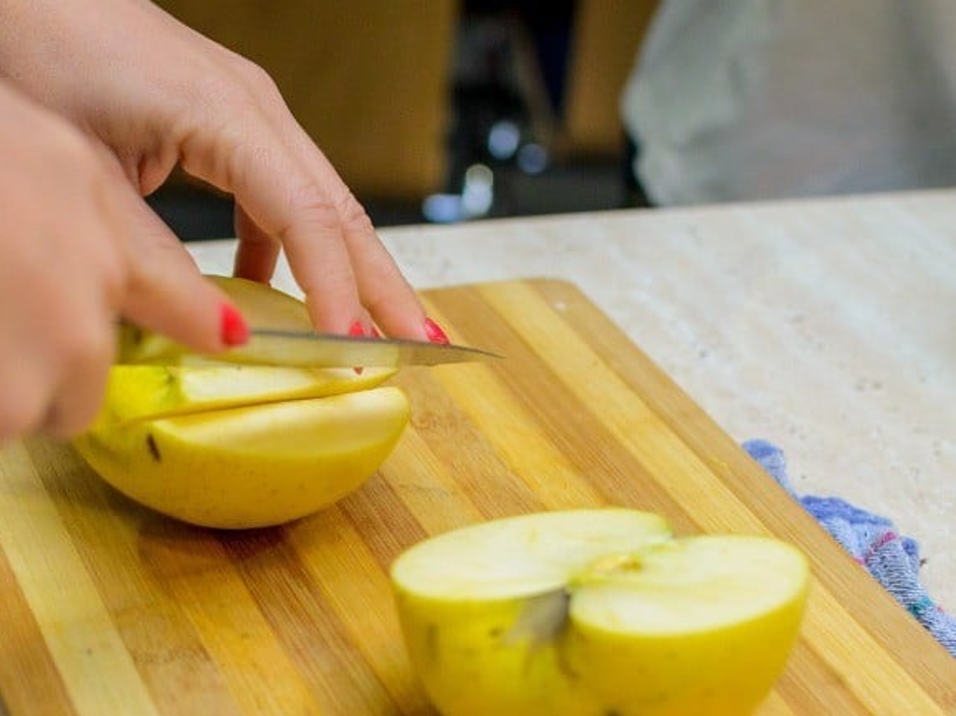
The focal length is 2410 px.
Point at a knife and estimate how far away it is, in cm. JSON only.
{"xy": [298, 351], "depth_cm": 51.7}
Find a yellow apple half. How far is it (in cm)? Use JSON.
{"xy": [599, 637], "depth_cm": 45.9}
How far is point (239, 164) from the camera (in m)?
0.567
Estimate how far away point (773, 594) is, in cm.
47.1
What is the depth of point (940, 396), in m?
0.670
